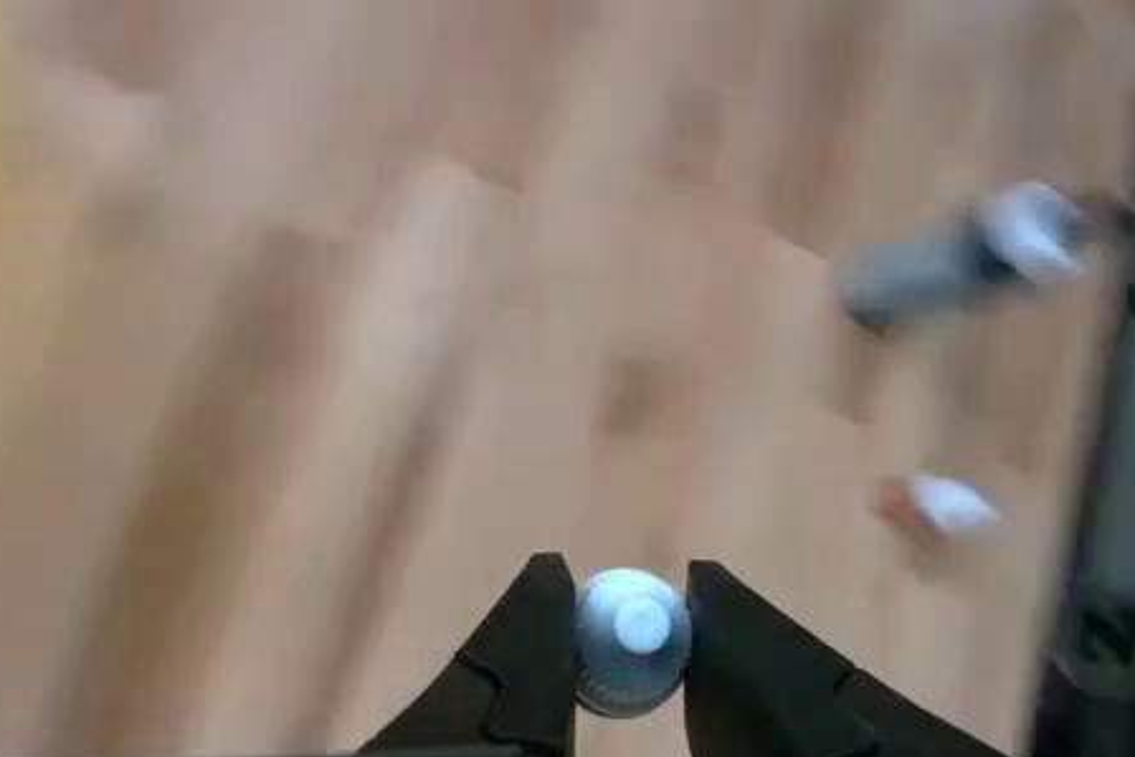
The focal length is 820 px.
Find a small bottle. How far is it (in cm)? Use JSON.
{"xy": [634, 629], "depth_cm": 8.8}
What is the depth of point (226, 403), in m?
0.267
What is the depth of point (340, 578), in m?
0.277
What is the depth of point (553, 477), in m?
0.311
